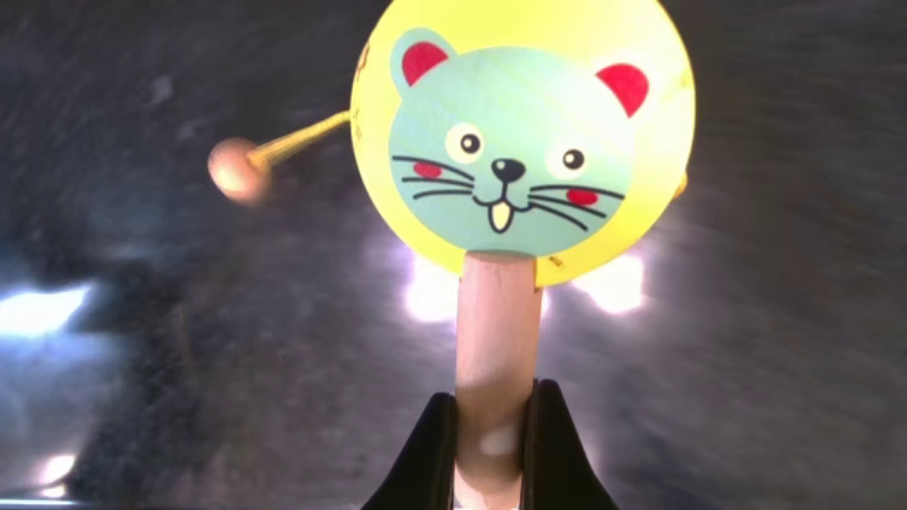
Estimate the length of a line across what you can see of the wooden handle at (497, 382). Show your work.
Physical span ≈ 1.4 cm
Opposite edges: (456, 379), (531, 385)
Span in pixels = √((531 - 456)² + (385 - 379)²) = 75 px
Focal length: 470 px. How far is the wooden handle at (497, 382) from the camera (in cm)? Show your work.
Depth = focal length × physical span / span in pixels = 470 × 1.4 / 75 = 8.8 cm
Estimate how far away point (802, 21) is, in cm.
20.9
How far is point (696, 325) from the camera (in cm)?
24.7
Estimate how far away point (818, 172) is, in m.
0.226
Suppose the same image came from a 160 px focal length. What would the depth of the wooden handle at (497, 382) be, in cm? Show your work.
Depth = focal length × physical span / span in pixels = 160 × 1.4 / 75 = 3.0 cm
